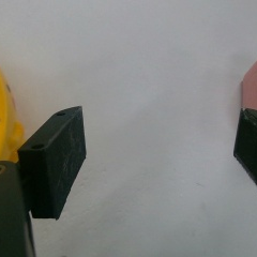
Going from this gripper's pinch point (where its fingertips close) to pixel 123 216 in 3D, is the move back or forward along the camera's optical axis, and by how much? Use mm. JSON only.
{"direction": "forward", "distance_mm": 63}

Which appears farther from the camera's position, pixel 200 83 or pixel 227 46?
pixel 227 46

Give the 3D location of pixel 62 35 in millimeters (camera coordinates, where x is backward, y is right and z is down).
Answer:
(-239, -66, -93)

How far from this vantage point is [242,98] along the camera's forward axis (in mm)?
212

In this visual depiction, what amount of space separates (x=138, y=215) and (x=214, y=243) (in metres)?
0.059

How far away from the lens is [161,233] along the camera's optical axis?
16.6cm

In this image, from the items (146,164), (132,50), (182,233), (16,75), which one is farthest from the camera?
(132,50)

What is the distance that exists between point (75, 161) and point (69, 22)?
199 millimetres

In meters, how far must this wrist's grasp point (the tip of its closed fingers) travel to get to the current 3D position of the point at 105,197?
0.093

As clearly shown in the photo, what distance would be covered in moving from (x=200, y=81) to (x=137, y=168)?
0.108 m

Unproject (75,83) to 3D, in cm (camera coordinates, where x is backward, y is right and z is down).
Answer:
(-21.6, -4.8, -4.2)

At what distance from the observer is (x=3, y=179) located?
7.0 cm

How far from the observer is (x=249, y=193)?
0.593 ft

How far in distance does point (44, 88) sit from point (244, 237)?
20.4 centimetres

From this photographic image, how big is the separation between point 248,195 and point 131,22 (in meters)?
0.207

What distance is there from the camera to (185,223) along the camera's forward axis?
170mm

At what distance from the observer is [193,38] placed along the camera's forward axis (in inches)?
9.74

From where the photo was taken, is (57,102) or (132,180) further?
(57,102)

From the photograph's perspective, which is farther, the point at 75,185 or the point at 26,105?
the point at 26,105

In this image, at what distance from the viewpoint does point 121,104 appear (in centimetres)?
20.9

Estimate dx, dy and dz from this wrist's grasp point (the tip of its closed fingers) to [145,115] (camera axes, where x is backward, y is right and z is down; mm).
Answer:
(-99, 2, -7)

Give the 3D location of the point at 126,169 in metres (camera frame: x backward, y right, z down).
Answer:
(-0.185, -0.001, 0.033)

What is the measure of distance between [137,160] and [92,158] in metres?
0.036

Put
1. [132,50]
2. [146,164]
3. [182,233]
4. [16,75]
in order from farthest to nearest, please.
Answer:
1. [132,50]
2. [16,75]
3. [146,164]
4. [182,233]

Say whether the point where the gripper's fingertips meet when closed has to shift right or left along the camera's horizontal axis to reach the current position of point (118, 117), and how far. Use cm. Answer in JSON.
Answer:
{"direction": "left", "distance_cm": 2.1}

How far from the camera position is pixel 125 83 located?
21.9 centimetres

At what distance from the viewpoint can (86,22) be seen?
0.249 m
